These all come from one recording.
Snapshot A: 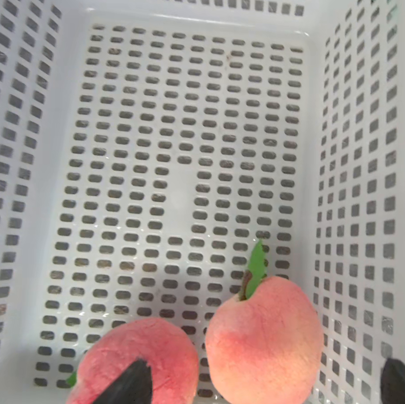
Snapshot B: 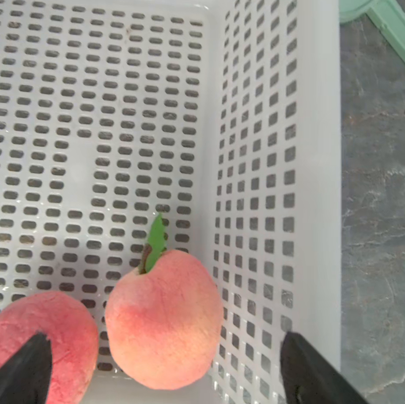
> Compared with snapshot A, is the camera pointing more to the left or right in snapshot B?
right
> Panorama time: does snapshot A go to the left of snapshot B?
yes
